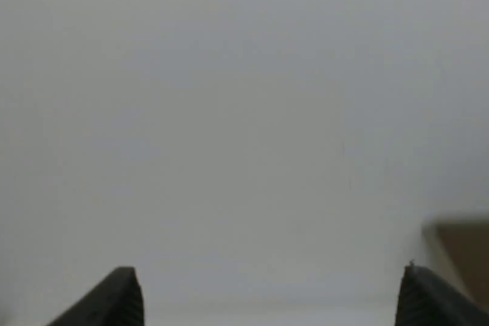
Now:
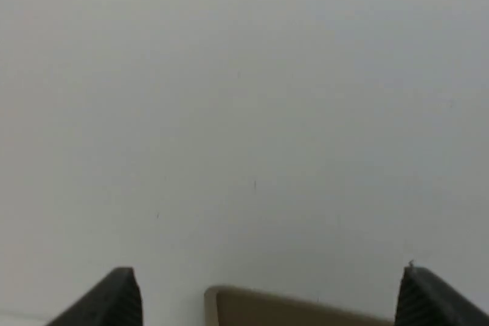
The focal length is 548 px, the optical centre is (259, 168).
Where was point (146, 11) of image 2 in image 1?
out of view
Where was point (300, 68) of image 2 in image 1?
out of view
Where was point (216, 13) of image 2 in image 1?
out of view
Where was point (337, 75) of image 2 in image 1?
out of view
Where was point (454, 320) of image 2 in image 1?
on the gripper
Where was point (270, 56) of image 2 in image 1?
out of view
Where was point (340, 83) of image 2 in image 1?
out of view
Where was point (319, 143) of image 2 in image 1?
out of view
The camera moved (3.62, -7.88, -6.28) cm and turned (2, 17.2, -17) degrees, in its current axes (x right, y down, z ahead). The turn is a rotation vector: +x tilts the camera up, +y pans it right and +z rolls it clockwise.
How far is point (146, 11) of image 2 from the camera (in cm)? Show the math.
Same point in image 1: out of view, so can't triangulate
Depth: about 55.2 cm
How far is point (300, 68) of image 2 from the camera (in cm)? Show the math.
Same point in image 1: out of view, so can't triangulate
Depth: about 60.3 cm
